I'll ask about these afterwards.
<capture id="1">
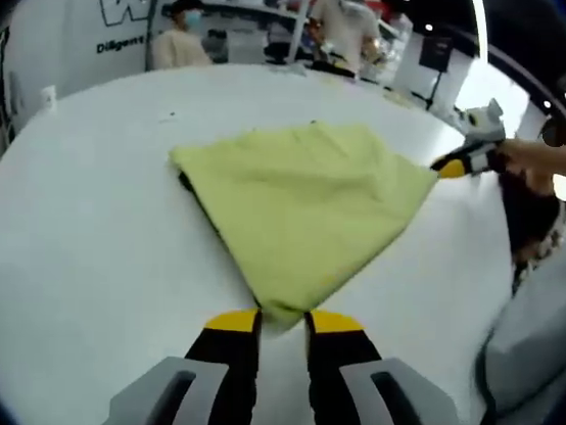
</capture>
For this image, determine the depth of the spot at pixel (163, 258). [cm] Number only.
14.2

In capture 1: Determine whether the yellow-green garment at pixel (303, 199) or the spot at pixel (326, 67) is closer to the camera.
yellow-green garment at pixel (303, 199)

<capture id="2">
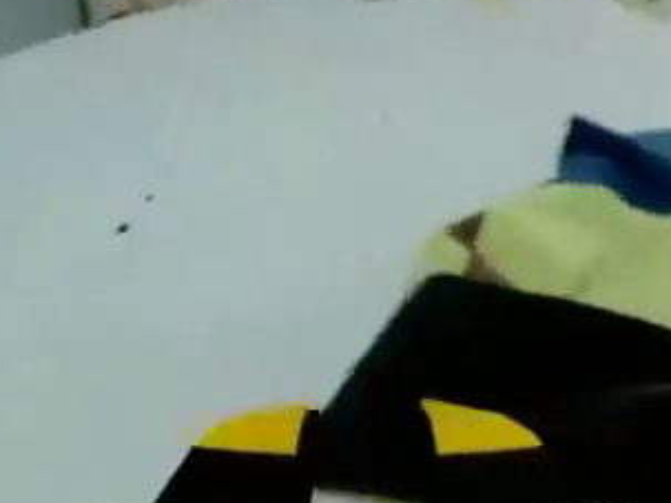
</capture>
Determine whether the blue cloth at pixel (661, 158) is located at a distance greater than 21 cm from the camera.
Yes.

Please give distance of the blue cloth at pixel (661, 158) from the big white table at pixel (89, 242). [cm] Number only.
40.7

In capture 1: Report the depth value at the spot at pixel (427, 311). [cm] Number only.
15.1

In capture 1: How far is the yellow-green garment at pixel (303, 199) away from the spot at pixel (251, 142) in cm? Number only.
11.9

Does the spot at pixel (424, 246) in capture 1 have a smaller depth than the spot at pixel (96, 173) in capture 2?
Yes.

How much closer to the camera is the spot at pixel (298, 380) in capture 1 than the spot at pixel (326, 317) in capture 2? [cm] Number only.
13.1

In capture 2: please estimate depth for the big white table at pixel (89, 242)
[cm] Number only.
27.4

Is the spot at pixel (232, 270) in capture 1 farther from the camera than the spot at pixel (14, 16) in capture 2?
No.

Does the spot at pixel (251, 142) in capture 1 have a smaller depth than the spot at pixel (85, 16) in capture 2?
Yes.

